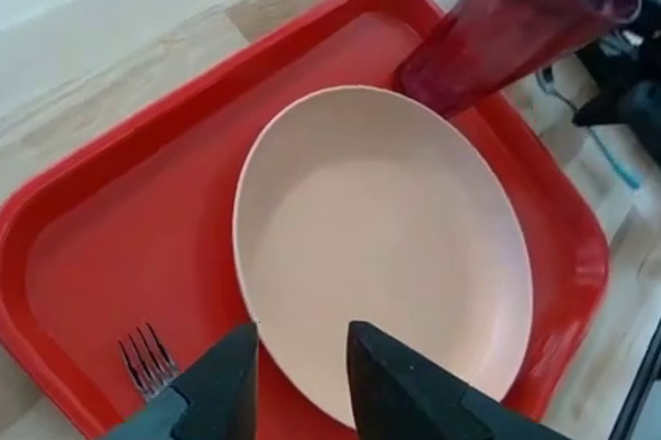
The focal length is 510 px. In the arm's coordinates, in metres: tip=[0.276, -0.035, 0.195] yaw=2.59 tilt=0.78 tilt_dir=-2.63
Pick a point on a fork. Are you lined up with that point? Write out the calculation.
Fork: at (153, 369)
Going straight down, the gripper lands at: (127, 394)
Gap right in the image: about 0.014 m
Gap up in the image: about 0.015 m
Image right, in the arm's axes = (cos(yaw), sin(yaw)) = (cos(2.59), sin(2.59)) = (-0.852, 0.524)
Image up, in the arm's axes = (-sin(yaw), cos(yaw)) = (-0.524, -0.852)
Move = gap right * image right + gap up * image up = 0.014 * (-0.852, 0.524) + 0.015 * (-0.524, -0.852) = (-0.020, -0.005) m
New position = tip + move = (0.276, -0.035) + (-0.020, -0.005) = (0.256, -0.040) m
Length of the move = sqrt((-0.020)^2 + (-0.005)^2) = 0.021 m
Lined up (within 0.02 m)? 0.021 >= 0.02, so no
